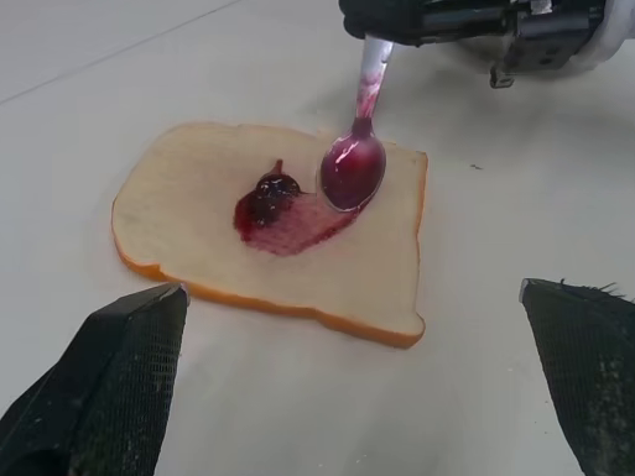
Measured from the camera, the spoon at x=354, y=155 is 20.8 centimetres away.
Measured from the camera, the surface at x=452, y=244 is 23.0 centimetres away.
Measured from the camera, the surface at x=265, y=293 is 19.5 centimetres away.
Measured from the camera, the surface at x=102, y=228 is 21.7 centimetres away.
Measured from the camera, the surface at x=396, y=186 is 23.9 centimetres away.
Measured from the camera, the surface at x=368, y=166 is 21.0 centimetres away.
